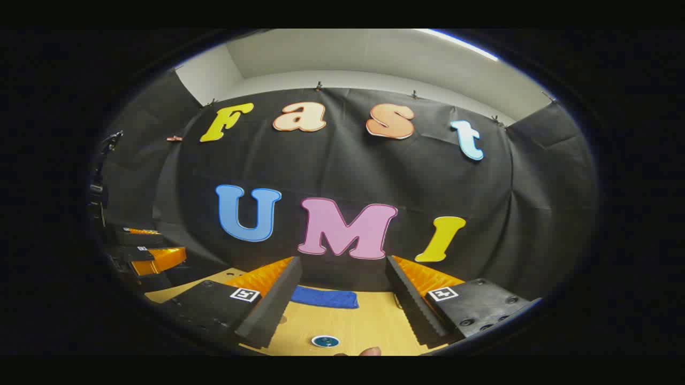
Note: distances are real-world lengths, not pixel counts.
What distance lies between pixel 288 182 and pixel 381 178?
1.188 feet

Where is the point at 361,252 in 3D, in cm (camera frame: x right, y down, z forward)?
(7.3, 21.2, 61.5)

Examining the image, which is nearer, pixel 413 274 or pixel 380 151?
pixel 413 274

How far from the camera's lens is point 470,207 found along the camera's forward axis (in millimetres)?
595

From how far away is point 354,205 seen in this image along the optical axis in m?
0.607

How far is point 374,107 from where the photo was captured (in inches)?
22.90

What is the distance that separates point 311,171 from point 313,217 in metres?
0.197

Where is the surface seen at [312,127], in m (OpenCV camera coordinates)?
(-0.130, -0.375, 0.603)

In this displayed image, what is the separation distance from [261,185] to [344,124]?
0.444m

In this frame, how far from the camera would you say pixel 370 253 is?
61.7 cm

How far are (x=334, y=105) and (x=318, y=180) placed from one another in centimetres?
40.8

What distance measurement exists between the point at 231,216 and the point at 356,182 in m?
0.572

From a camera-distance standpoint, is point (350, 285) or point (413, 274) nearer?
point (413, 274)

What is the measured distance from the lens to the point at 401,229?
2.010 feet

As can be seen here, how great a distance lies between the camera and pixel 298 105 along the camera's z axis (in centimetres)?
58.3

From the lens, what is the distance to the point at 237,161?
595mm

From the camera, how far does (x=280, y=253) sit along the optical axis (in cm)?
61.3

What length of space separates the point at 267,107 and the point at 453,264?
1.322 m

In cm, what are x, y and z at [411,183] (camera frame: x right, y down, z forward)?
(27.2, -10.0, 59.6)

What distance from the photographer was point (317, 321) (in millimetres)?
496
